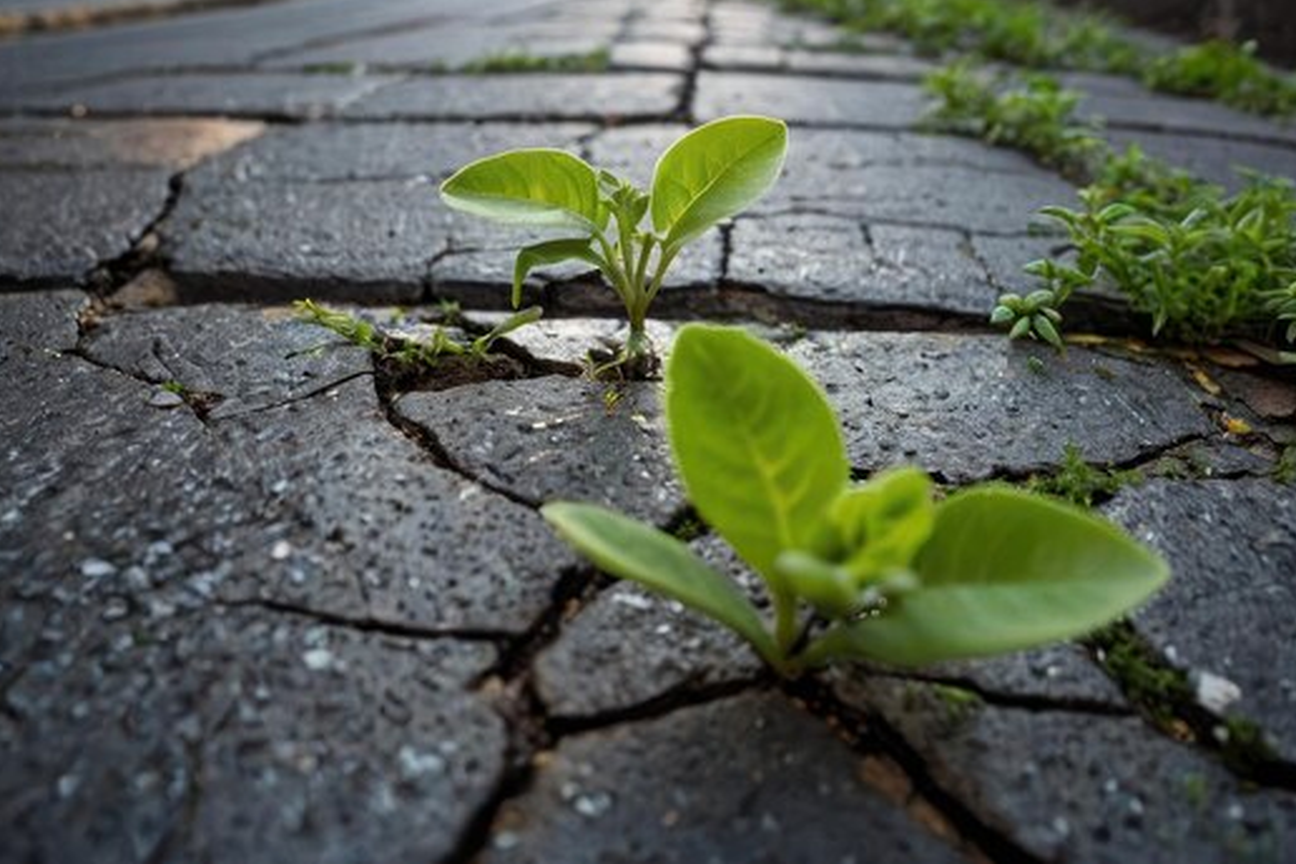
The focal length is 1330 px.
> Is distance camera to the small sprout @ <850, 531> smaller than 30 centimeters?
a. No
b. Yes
b
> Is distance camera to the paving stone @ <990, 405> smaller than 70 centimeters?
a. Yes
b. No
a
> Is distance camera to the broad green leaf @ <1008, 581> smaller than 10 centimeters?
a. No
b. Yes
a
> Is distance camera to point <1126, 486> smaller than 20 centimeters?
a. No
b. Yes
a
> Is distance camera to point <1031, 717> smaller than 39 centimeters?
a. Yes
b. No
a
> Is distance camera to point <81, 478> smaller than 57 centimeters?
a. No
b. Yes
b
